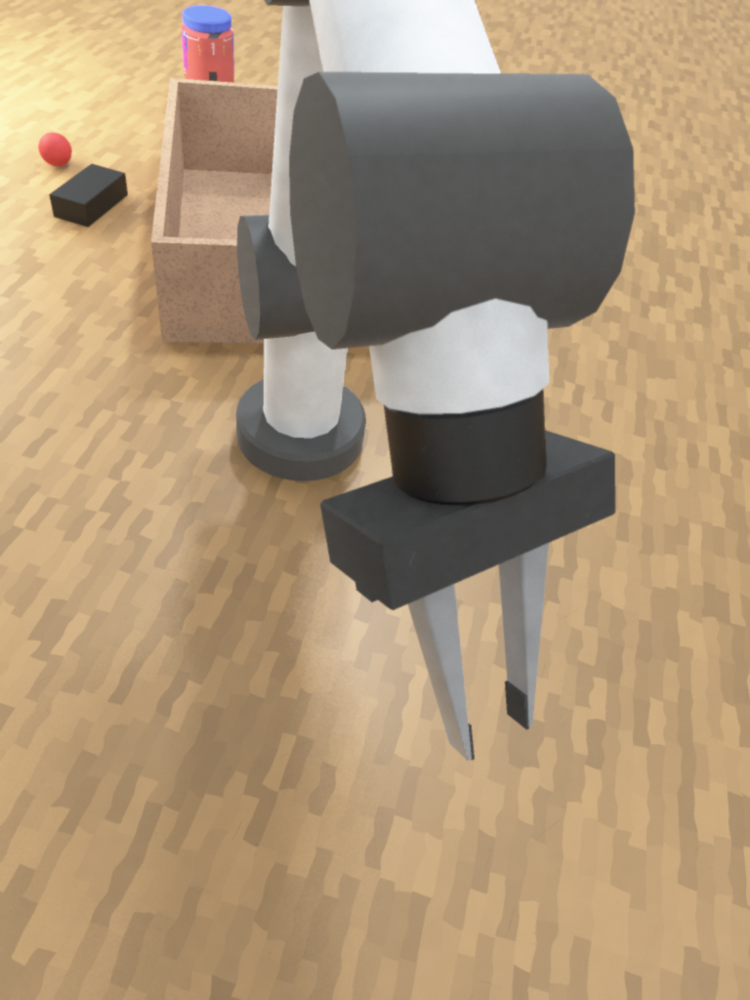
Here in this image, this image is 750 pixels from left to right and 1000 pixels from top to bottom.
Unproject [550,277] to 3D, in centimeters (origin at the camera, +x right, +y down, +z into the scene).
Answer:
(6.3, -8.0, 27.7)

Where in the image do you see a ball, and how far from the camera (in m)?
(55, 148), 1.029 m

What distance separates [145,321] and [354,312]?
0.659 metres

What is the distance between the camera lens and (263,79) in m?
1.338

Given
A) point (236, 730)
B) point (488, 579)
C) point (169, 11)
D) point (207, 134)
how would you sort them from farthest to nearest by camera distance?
point (169, 11) → point (207, 134) → point (488, 579) → point (236, 730)

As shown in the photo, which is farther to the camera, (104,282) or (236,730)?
(104,282)

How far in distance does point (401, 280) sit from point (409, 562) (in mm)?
110

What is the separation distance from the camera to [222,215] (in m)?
1.022

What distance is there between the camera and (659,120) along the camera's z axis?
4.692ft

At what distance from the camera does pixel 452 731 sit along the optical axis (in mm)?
389

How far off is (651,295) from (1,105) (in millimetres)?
995

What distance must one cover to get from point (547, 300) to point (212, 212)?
0.846 metres

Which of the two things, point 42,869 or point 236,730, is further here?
point 236,730

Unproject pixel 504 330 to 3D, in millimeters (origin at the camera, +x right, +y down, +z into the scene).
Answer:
(48, -63, 286)

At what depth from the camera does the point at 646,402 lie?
87.1 cm

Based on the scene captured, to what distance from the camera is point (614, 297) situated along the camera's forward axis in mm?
1009

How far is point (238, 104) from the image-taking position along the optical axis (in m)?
1.034

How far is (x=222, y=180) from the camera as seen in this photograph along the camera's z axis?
1.084 metres
